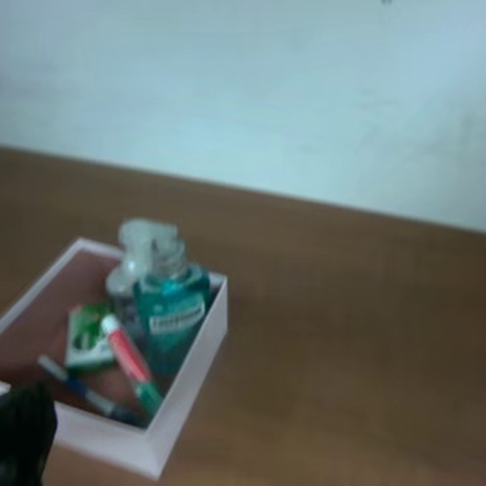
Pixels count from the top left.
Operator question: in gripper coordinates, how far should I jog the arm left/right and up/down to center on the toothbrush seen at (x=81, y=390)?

left 19.9 centimeters, then down 27.0 centimeters

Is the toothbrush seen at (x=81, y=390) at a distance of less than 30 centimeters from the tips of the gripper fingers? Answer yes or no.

no

